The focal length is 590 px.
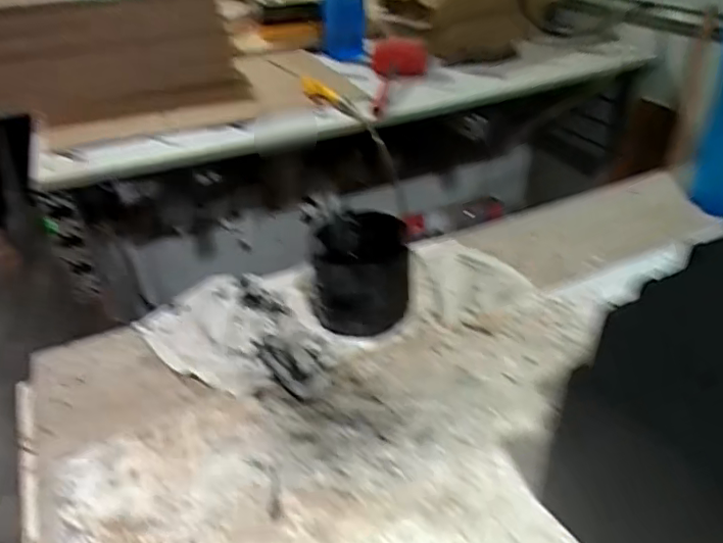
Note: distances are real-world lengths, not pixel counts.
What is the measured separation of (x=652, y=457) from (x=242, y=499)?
299 mm

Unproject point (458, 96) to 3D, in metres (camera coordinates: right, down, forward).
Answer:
(0.203, -0.368, 1.235)

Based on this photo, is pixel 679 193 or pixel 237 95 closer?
pixel 679 193

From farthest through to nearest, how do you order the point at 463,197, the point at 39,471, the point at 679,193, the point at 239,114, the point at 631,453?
the point at 463,197 → the point at 239,114 → the point at 679,193 → the point at 39,471 → the point at 631,453

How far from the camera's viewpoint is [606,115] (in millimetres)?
1530

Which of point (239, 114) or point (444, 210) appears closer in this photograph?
point (239, 114)

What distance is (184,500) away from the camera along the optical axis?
428mm

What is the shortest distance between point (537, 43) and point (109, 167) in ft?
3.407

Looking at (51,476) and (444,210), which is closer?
(51,476)

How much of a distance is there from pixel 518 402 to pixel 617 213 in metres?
0.386

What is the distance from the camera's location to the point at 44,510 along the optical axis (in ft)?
1.424

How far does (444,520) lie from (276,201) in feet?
4.033

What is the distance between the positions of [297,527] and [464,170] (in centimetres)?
143.8

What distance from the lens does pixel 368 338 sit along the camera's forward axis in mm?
583

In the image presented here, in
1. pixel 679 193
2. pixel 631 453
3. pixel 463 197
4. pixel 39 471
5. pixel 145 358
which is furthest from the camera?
pixel 463 197

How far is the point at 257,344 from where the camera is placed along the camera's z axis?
1.886 feet

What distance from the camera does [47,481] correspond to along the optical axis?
1.504 feet

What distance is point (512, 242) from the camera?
692 mm

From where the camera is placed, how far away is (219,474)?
450 millimetres

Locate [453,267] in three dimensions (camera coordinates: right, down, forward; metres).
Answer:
(0.106, -0.004, 0.676)

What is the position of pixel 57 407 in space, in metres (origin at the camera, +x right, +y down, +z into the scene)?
(-0.267, 0.120, 0.517)

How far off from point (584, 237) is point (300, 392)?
0.428 m

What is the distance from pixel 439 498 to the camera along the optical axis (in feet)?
1.397
